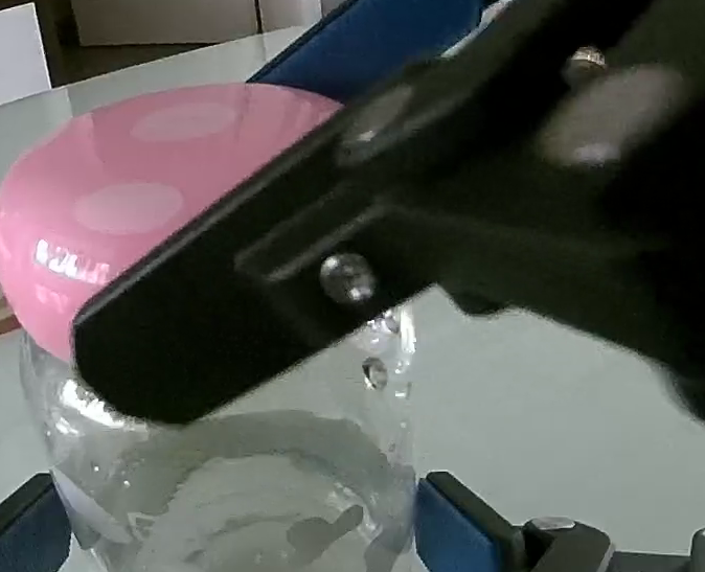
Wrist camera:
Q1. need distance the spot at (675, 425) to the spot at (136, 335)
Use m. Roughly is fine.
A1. About 0.21 m.

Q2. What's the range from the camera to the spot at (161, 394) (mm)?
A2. About 93 mm.

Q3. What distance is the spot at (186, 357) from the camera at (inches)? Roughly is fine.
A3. About 4 in.

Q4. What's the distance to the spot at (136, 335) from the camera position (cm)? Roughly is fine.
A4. About 9 cm.

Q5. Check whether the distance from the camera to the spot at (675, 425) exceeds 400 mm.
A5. No.

